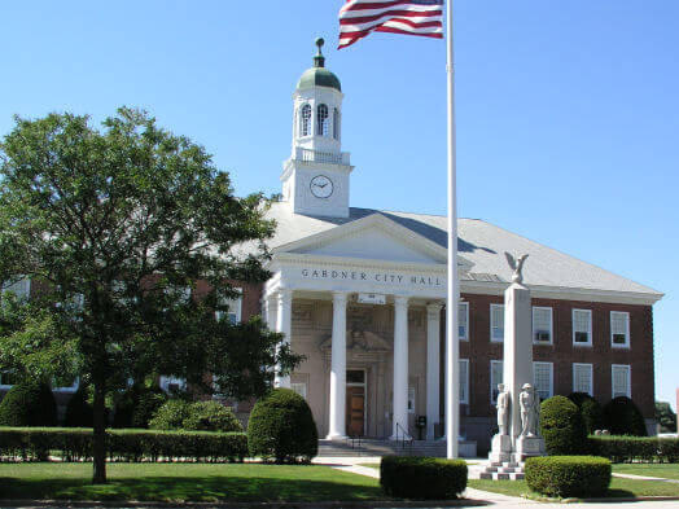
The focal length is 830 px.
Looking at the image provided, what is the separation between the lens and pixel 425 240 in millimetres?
39294

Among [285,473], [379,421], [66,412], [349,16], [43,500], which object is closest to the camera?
[43,500]

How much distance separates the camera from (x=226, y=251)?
20.8 meters

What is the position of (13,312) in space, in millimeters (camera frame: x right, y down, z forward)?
(-7418, 1327, 18758)

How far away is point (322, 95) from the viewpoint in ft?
156

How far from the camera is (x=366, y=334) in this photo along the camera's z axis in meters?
42.2

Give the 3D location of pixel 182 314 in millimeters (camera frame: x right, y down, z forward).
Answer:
(-3777, 1430, 19785)

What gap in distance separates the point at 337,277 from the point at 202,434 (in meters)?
11.2

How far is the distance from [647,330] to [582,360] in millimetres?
4544

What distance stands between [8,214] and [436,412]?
25844mm

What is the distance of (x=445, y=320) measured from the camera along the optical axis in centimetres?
4411

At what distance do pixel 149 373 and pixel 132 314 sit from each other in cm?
146

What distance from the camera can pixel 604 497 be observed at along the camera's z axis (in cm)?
1983

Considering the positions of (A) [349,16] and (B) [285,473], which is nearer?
(A) [349,16]

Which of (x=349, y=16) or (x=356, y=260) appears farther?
(x=356, y=260)

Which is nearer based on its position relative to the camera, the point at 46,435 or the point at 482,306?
the point at 46,435

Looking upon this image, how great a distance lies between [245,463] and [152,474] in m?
6.94

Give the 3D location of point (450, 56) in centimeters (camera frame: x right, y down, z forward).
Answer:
(282, -505, 2101)

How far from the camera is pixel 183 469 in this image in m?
24.8

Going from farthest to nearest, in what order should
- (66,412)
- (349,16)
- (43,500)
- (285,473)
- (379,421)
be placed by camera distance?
(379,421)
(66,412)
(285,473)
(349,16)
(43,500)

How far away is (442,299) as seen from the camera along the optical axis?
40.2 m

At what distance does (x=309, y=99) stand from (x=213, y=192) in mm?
28728

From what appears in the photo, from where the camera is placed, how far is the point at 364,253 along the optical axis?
39066 millimetres
